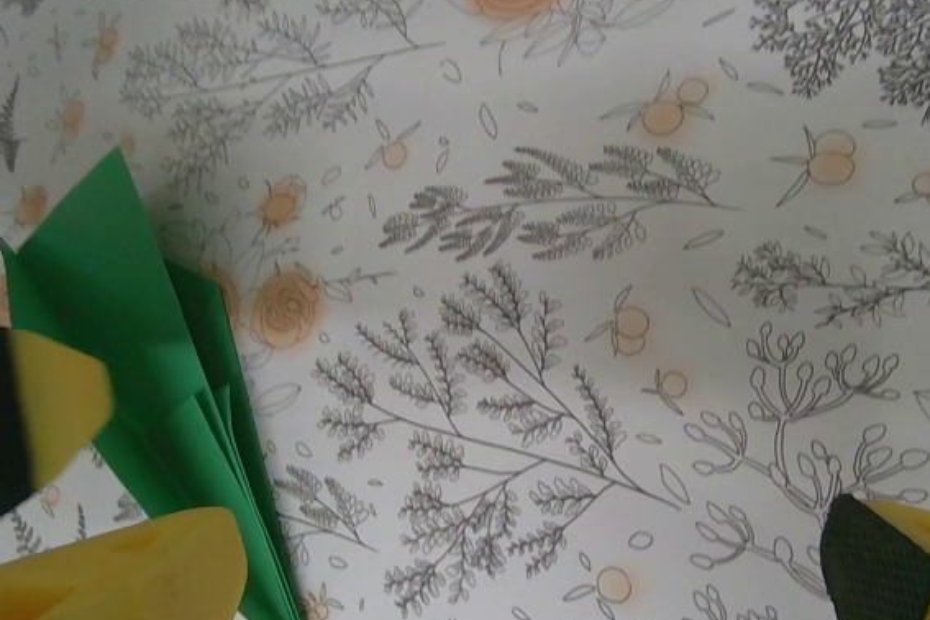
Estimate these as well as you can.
To line up with the thin bright green paper sheet seen at x=92, y=286, the gripper must shift left.
Along where the gripper points, the separation between its tips and the thin bright green paper sheet seen at x=92, y=286 is 142 mm.
